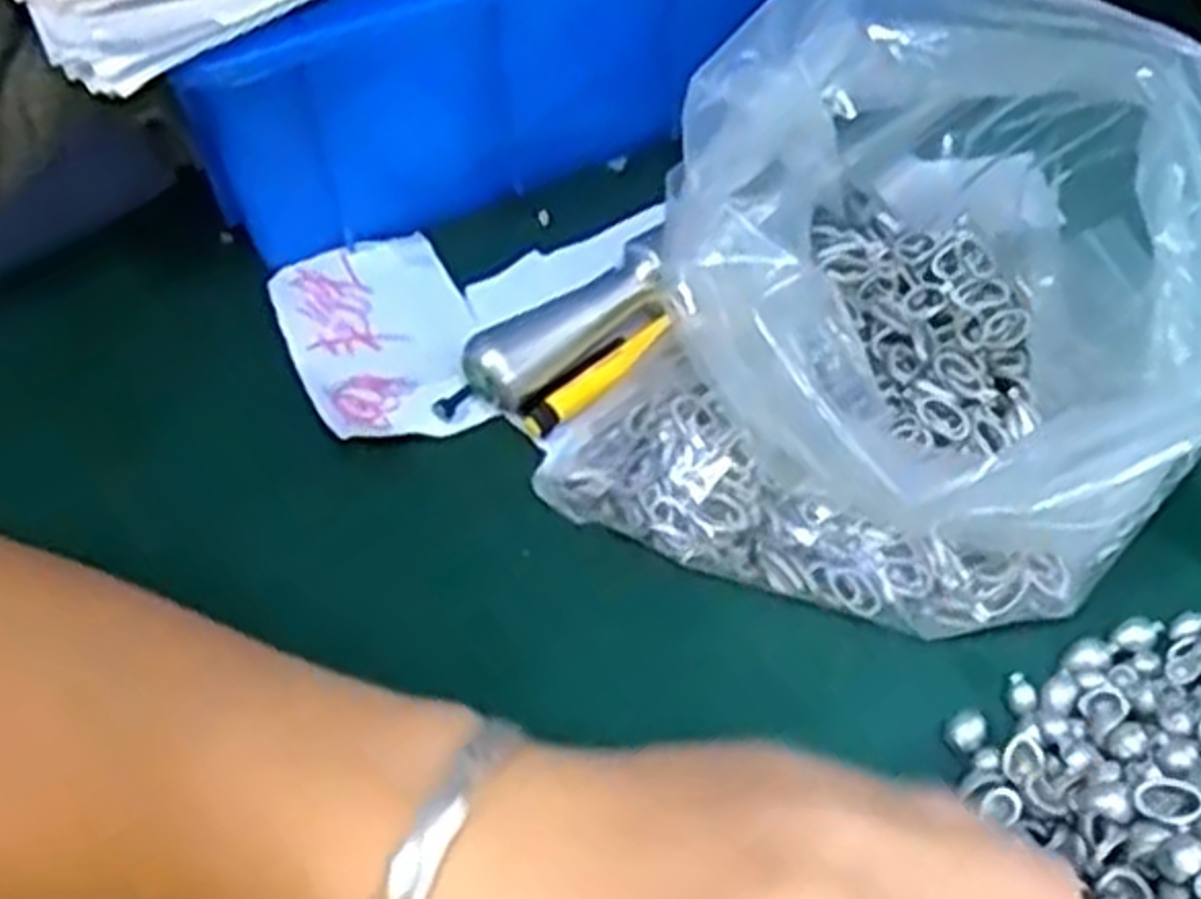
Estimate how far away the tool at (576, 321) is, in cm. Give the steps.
Edges: (471, 391), (662, 276)
Real span across the view ~ 6.4 cm
Span in pixels = sqrt((662 - 471)**2 + (391 - 276)**2) = 223 px
Focal length ~ 1320 px
Distance from the camera = focal length * real span / span in pixels = 1320 * 6.4 / 223 = 37.9 cm
